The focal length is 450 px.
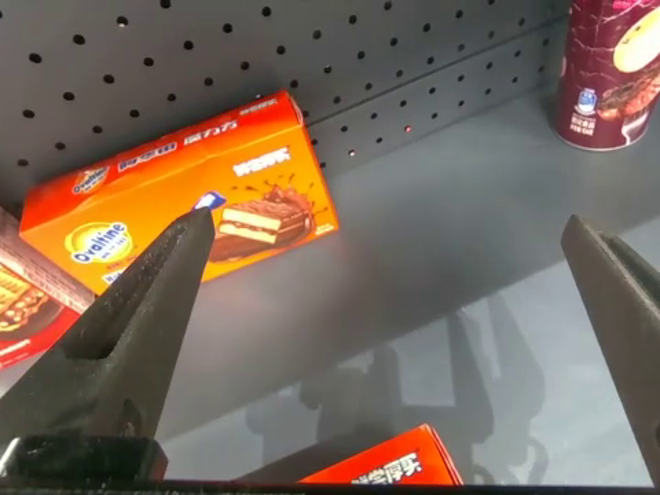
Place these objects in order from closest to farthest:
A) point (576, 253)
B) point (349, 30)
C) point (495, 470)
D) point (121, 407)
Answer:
point (121, 407), point (576, 253), point (495, 470), point (349, 30)

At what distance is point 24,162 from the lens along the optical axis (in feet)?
0.952

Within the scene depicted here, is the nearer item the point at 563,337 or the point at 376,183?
the point at 563,337

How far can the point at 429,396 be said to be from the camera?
0.260 meters

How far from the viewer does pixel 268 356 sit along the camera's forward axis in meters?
0.300

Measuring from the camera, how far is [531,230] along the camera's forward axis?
0.311 metres

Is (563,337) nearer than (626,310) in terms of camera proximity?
No

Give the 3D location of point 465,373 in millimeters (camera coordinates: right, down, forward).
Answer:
(79, 74, 263)

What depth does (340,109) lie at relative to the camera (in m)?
0.341

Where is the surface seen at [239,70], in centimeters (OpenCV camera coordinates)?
(-5.7, -11.3, 29.6)

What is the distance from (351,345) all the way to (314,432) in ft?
0.186

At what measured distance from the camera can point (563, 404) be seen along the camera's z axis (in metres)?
0.241

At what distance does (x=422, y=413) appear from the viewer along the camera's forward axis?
25.6cm

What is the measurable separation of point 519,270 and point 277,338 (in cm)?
16.7

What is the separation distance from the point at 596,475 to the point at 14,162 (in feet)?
1.214

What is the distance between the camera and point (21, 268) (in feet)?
0.937

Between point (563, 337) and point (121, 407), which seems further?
point (563, 337)

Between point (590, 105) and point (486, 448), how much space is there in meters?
0.238

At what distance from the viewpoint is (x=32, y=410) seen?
2.78 inches

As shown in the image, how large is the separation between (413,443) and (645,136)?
322 mm

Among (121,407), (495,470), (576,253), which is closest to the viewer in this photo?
(121,407)

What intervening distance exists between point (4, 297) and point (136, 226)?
93 mm

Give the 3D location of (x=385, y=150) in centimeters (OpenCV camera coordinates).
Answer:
(4.7, -8.0, 38.2)
